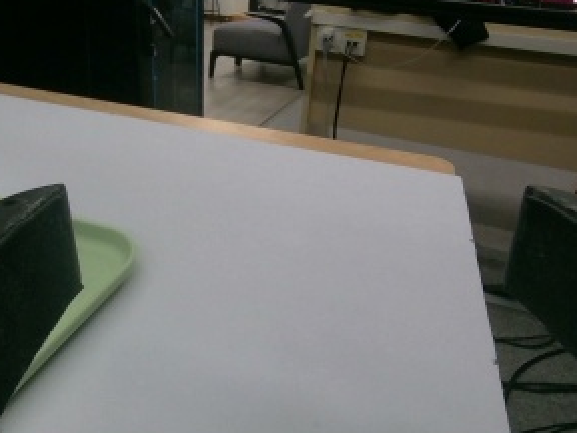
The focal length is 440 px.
1. How far back from the lens is the point at 227,431? Roughly is fine.
Approx. 18 cm
2. What distance is the point at 209,173 from the camera at? Roughly is fine.
Approx. 39 cm
3. closest to cam between the point at 313,335 and the point at 287,391?
The point at 287,391
